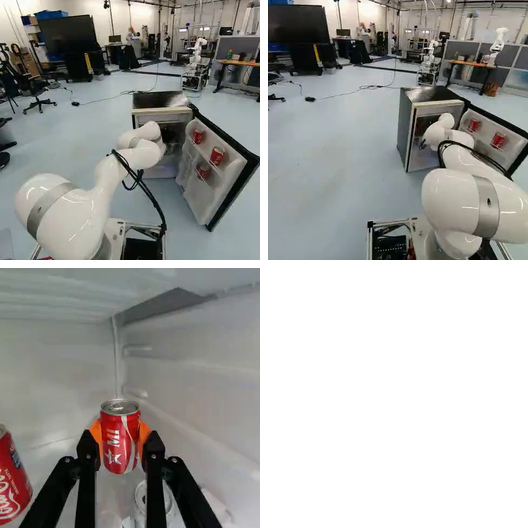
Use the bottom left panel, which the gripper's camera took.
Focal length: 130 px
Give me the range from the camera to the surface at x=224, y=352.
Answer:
134 millimetres
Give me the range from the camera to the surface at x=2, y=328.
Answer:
194 millimetres
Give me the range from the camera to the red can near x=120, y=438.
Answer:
129 millimetres
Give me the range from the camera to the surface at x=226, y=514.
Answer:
155 millimetres
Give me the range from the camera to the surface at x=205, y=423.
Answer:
162 millimetres
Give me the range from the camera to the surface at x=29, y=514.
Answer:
72 millimetres
